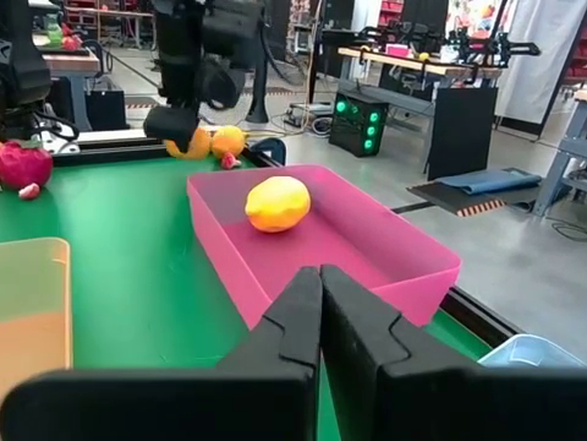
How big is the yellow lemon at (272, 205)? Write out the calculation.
Real span ≈ 7.8 cm
Endpoints: (248, 218), (306, 189)
Apparent span = √((306 − 248)² + (218 − 189)²) = 65 px
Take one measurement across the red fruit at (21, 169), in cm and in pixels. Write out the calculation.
Real span ≈ 5.6 cm
Endpoints: (17, 189), (27, 147)
Apparent span = √((27 − 17)² + (189 − 147)²) = 43 px
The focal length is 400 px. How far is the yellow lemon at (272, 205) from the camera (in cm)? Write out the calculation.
Distance from the camera = focal length × real span ÷ apparent span = 400 × 7.8 ÷ 65 = 48.0 cm
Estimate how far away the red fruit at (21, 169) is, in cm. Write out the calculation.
Distance from the camera = focal length × real span ÷ apparent span = 400 × 5.6 ÷ 43 = 52.1 cm
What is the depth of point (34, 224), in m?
0.46
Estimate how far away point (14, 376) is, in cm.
27.7
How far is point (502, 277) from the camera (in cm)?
202.2
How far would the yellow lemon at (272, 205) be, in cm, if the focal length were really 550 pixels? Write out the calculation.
Distance from the camera = focal length × real span ÷ apparent span = 550 × 7.8 ÷ 65 = 66.0 cm
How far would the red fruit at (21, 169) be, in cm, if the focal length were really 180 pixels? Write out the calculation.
Distance from the camera = focal length × real span ÷ apparent span = 180 × 5.6 ÷ 43 = 23.4 cm
